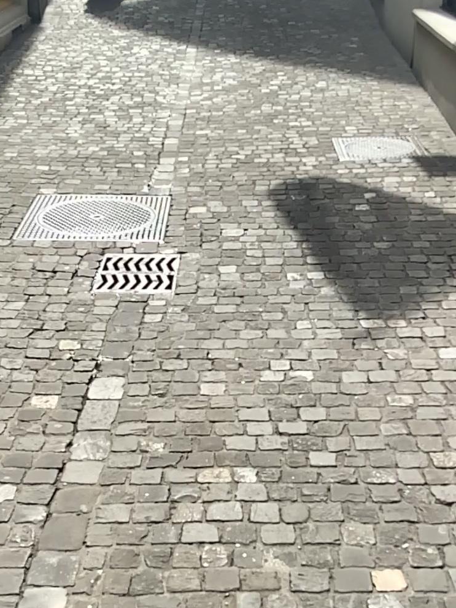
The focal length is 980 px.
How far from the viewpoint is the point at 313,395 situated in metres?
3.42

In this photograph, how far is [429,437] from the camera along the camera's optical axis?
314 cm

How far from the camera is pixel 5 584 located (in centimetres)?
244

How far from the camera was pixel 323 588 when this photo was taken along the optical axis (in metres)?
2.42

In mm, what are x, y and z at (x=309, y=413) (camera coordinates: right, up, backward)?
(276, -373, -3296)

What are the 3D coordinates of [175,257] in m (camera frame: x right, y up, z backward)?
(-0.25, 0.23, -4.75)

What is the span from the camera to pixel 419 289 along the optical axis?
439 cm

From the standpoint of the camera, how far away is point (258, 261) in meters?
4.71

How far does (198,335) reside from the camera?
3.93 m

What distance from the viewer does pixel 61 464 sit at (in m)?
3.00

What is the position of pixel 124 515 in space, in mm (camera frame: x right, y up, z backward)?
(-292, -600, -2745)

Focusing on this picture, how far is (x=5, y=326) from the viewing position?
4.00 meters
